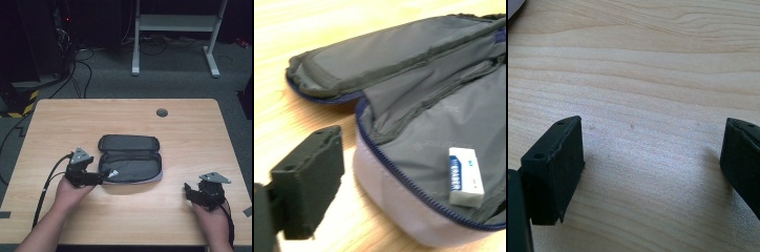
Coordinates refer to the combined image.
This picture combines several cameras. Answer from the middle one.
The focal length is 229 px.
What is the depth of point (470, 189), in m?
0.127
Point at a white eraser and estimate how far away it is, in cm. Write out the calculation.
Location: (465, 175)
Opposite edges: (450, 177), (480, 177)
Span in the image = 480 - 450 = 30 px
Real span: about 1.7 cm
Distance from the camera = focal length * real span / span in the image = 229 * 1.7 / 30 = 13.0 cm
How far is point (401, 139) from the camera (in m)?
0.176
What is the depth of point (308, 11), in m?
0.284
